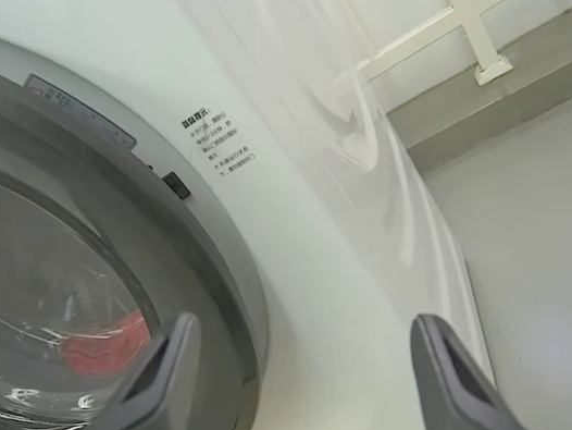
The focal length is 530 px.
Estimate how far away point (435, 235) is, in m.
0.65
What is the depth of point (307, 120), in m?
0.41
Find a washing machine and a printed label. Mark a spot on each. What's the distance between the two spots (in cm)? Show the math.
Washing machine: pixel (10, 136), depth ≈ 31.1 cm
Printed label: pixel (213, 131), depth ≈ 34.1 cm
Offset across the image ≈ 11.7 cm
Depth offset = 34.1 - 31.1 = 3.0 cm
Distance = √(offset across the image² + depth offset²) = √(11.7² + 3.0²) = 12.1 cm
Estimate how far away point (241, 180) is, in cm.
35.8
